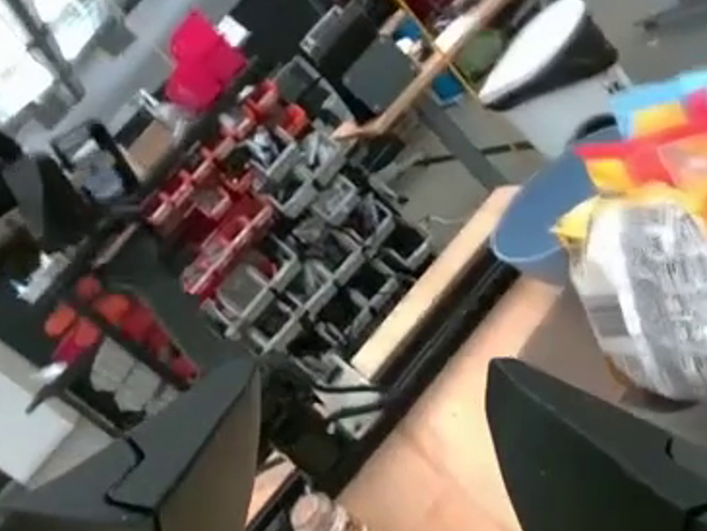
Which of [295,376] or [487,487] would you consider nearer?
[487,487]

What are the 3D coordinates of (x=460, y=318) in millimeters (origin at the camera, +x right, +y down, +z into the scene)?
(105, 54, 634)

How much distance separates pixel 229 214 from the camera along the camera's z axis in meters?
2.25

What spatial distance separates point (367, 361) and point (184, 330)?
9.35 inches

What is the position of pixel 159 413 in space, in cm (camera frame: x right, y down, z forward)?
(-2.5, 1.9, 7.9)

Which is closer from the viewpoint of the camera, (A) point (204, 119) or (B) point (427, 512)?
(B) point (427, 512)

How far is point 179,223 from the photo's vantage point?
2225 millimetres

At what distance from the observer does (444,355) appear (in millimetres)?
625

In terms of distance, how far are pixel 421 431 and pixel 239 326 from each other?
5.768ft

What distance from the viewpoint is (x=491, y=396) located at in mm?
106

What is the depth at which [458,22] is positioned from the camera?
2.35 metres

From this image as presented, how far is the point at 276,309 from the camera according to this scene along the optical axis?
2.27 metres

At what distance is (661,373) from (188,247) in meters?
2.05

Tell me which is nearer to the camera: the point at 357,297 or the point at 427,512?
the point at 427,512

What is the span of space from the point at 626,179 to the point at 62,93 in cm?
466.7

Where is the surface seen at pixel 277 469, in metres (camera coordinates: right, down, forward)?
(-0.085, 0.227, 0.686)

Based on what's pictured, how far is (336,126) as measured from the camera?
2.43 m

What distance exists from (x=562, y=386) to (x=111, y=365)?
8.676 feet

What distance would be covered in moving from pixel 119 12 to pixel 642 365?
187.35 inches

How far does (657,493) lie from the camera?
0.207 ft

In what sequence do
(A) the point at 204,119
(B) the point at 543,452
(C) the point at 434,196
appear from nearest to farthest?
(B) the point at 543,452 → (A) the point at 204,119 → (C) the point at 434,196

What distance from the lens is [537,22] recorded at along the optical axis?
7.540ft

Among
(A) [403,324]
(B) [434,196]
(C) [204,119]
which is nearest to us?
(A) [403,324]
